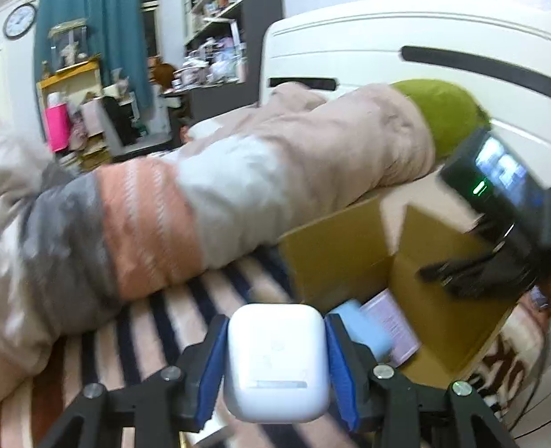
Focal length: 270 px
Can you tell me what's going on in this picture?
A gripper with blue fingers holds a small white rounded case above a bed with striped bedding, near an open cardboard box and another dark gripper.
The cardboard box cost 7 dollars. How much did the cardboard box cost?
7 dollars
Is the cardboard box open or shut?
Open
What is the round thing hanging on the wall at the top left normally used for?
It is used for telling the time.
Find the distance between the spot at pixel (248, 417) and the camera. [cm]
8 centimeters.
